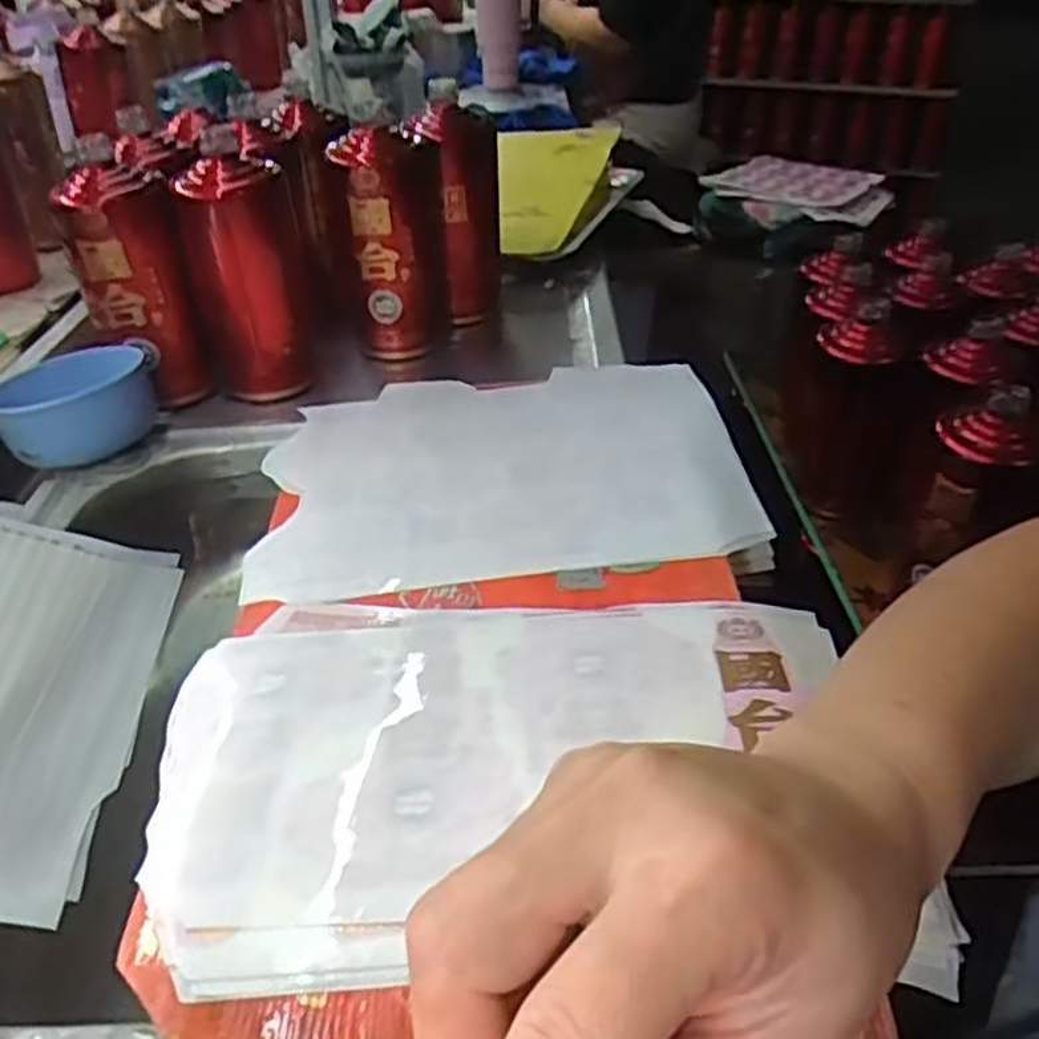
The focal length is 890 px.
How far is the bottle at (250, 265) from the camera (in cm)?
69.2
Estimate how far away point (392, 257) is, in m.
0.678
